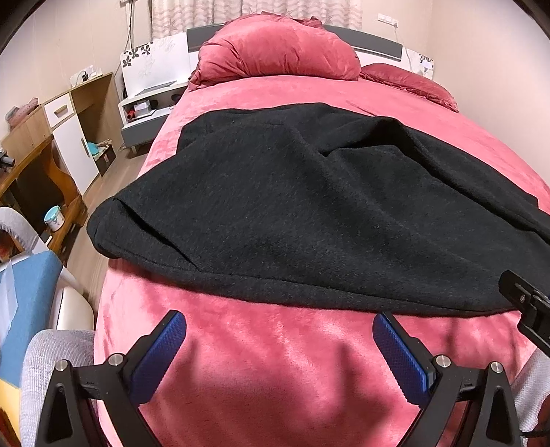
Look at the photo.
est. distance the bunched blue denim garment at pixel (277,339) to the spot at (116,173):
Not found.
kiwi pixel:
Kiwi not found.
